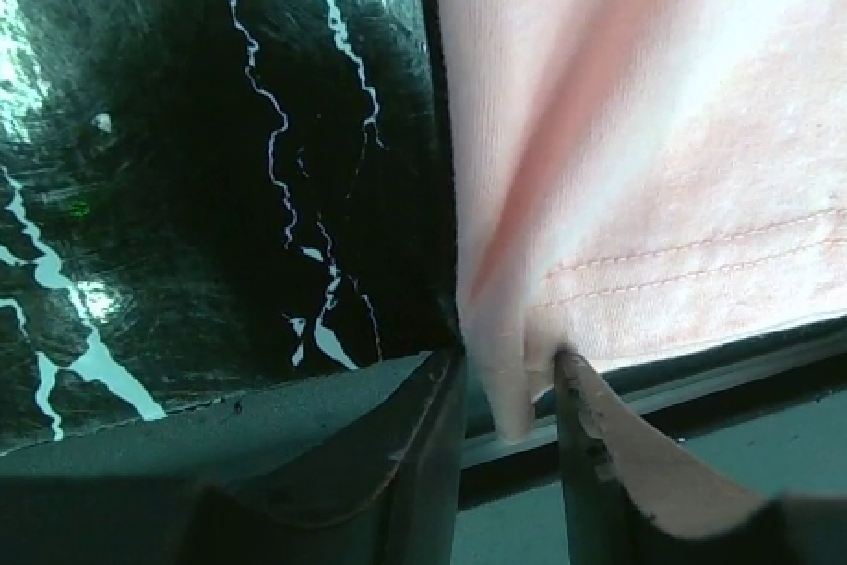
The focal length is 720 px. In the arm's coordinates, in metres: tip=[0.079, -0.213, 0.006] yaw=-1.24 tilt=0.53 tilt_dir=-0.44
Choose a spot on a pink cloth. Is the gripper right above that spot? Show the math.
Pink cloth: at (775, 72)
Going straight down, the gripper lands at: (508, 371)
Gap right in the picture: about 0.050 m
Gap up in the picture: about 0.059 m
Picture right, in the arm's axes = (cos(yaw), sin(yaw)) = (cos(-1.24), sin(-1.24)) = (0.325, -0.946)
Picture up, in the arm's axes = (-sin(yaw), cos(yaw)) = (0.946, 0.325)
Move = gap right * picture right + gap up * picture up = 0.050 * (0.325, -0.946) + 0.059 * (0.946, 0.325) = (0.072, -0.028) m
New position = tip + move = (0.079, -0.213) + (0.072, -0.028) = (0.151, -0.241) m
Length of the move = sqrt(0.072^2 + (-0.028)^2) = 0.077 m
Lined up (within 0.02 m)? 0.077 >= 0.02, so no
